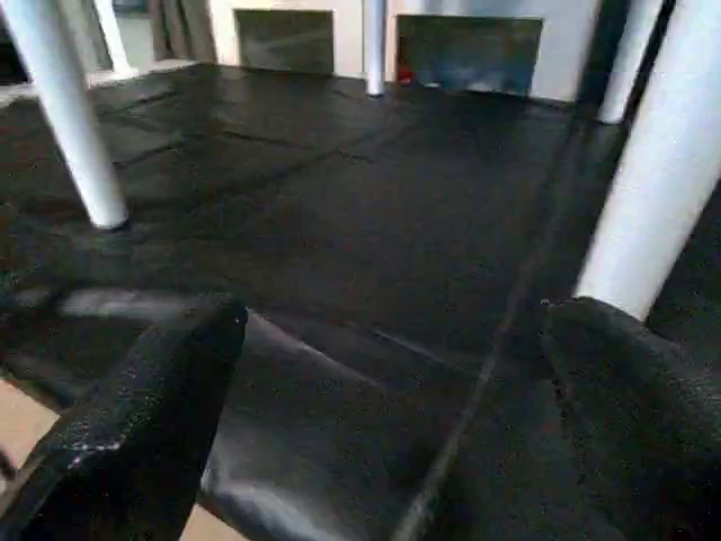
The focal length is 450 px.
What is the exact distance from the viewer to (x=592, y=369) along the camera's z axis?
7.7 cm

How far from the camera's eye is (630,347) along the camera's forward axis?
71 mm

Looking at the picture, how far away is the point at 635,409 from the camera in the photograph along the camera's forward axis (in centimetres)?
6.7

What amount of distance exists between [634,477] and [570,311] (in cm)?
3.0

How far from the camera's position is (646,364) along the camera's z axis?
0.222 ft

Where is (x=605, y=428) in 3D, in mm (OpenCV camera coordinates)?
(41, 26, 73)

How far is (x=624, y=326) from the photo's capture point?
2.99 inches

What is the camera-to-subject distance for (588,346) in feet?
0.26

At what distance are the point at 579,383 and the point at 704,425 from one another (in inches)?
0.88

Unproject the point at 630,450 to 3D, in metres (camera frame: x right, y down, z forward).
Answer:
(0.042, 0.027, 0.068)

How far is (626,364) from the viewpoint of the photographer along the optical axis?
0.07 meters

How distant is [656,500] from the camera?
0.214ft

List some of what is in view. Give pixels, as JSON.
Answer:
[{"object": "leg", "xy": [658, 192]}]
